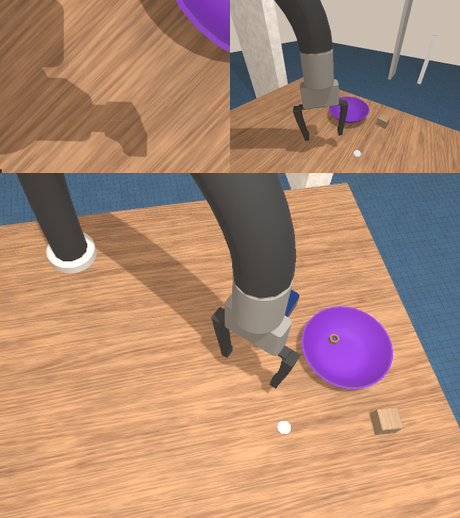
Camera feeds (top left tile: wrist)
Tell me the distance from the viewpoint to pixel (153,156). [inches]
7.1 inches
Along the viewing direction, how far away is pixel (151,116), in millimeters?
180 millimeters
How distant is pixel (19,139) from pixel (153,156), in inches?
3.6 inches
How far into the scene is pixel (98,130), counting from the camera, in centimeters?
17.6 centimeters
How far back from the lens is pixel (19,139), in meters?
0.169 meters
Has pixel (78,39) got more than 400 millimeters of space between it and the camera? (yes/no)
no
